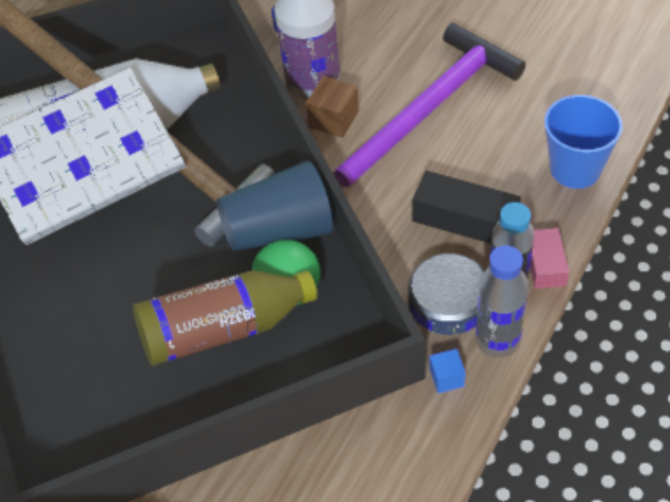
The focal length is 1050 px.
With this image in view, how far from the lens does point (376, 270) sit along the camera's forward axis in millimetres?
1048

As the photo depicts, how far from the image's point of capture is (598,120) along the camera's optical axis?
1.179 meters

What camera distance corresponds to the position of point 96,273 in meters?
1.160

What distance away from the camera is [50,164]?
1.152 meters

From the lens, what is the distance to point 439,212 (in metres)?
1.142

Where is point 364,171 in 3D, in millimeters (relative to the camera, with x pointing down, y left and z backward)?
(-90, -33, -1208)

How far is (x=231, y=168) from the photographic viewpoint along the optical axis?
1.237 meters

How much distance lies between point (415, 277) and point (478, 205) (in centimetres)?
11.5

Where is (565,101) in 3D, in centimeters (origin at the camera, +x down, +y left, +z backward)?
(-16.9, -25.8, -117.0)

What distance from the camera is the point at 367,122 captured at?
4.170ft

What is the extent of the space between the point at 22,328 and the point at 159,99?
0.957 ft

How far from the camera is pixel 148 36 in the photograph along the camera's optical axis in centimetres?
137.1

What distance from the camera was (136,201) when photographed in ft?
3.992

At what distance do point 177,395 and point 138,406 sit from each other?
3.8 cm

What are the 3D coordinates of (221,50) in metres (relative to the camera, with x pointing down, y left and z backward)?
(-0.251, 0.140, -1.356)
